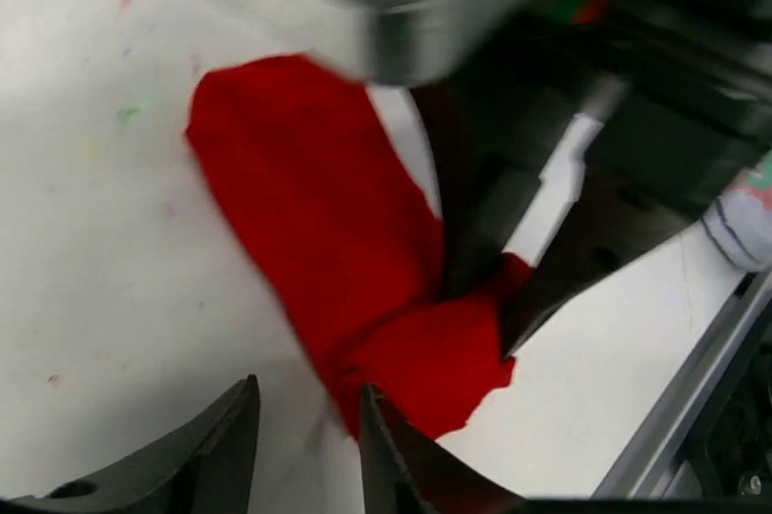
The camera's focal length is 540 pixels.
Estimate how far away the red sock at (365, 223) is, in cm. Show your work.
True size ~ 13.4 cm
Edges: (270, 56), (473, 410)
Apparent size = sqrt((473 - 270)**2 + (410 - 56)**2) = 408 px
Depth = focal length * true size / apparent size = 540 * 13.4 / 408 = 17.7 cm
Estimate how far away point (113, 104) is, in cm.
15.7
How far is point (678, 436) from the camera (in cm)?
28.1
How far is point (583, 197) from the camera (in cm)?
10.7
